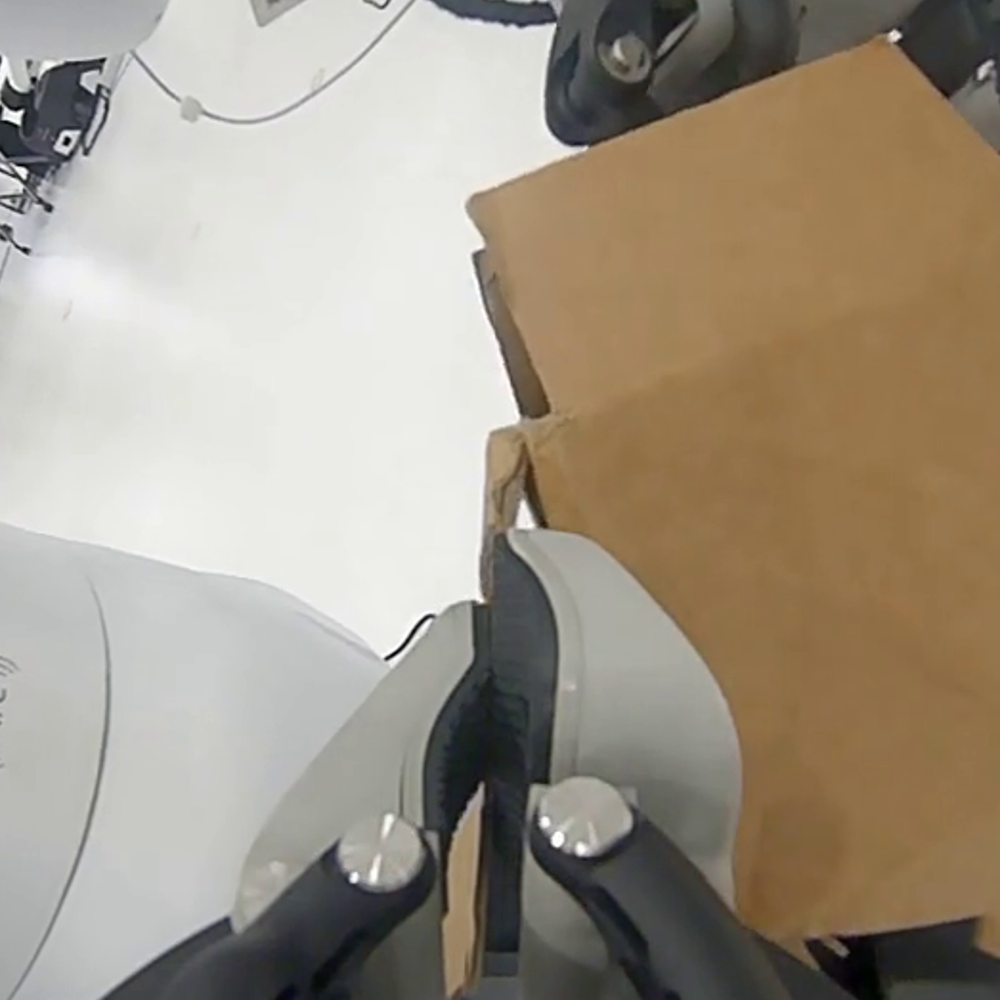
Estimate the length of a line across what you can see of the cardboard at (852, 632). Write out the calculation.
Real size: about 12.4 cm
Edge pixels: (710, 106), (931, 921)
Size in pixels = sqrt((931 - 710)^2 + (921 - 106)^2) = 844 px
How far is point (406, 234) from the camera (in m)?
2.022
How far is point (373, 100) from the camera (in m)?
2.308
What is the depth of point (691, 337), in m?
0.123
